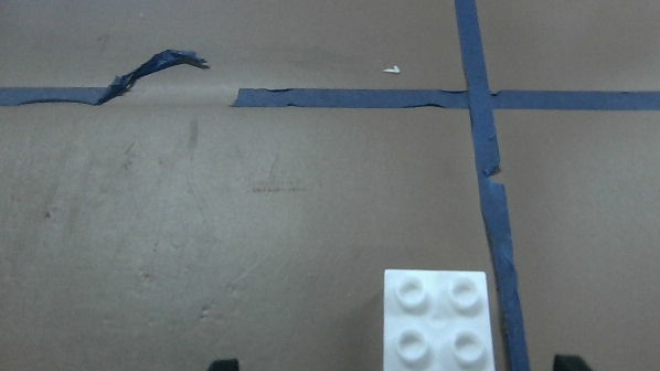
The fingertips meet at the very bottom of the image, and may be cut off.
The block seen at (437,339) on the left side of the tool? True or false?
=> False
